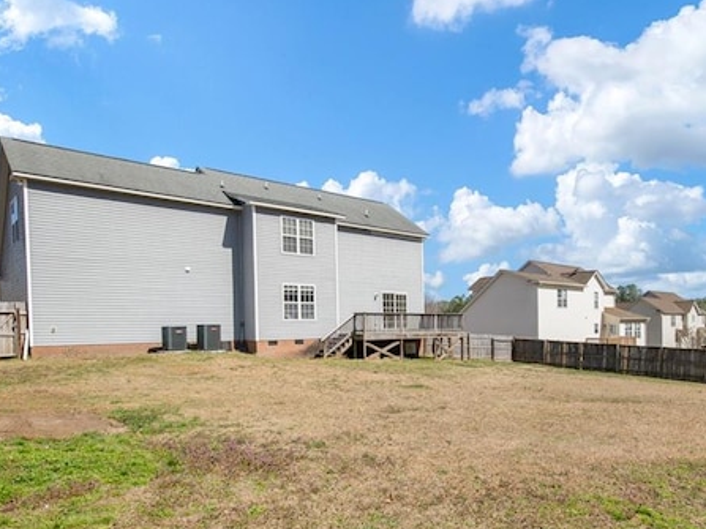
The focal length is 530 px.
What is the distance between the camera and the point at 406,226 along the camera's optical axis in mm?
26860

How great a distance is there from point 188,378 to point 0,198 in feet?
41.5

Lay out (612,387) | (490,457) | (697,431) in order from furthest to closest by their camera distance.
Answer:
1. (612,387)
2. (697,431)
3. (490,457)

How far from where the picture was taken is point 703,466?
673 cm

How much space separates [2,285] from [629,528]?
2490 centimetres

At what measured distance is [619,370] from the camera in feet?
74.1

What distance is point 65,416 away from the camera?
378 inches

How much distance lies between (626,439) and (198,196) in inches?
664

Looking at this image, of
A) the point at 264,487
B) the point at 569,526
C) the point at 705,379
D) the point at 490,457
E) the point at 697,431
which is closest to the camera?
the point at 569,526

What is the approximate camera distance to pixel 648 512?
5084mm

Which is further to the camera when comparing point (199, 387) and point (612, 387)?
point (612, 387)

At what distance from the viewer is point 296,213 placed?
22.0m

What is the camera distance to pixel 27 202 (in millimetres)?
17233

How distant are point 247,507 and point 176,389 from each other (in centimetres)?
777

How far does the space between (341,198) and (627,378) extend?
615 inches

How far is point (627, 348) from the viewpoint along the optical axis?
22.6 meters

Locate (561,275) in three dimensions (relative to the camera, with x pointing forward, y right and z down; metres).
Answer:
(38.97, 16.03, 0.86)

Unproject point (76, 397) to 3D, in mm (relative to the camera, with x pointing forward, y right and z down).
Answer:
(11402, -5562, 2716)

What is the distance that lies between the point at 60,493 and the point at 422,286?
22434 mm

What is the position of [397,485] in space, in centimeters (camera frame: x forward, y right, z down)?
(620, 54, 263)

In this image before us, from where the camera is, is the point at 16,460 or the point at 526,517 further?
the point at 16,460

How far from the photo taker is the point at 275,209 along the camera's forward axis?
70.4 feet

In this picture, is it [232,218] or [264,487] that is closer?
[264,487]
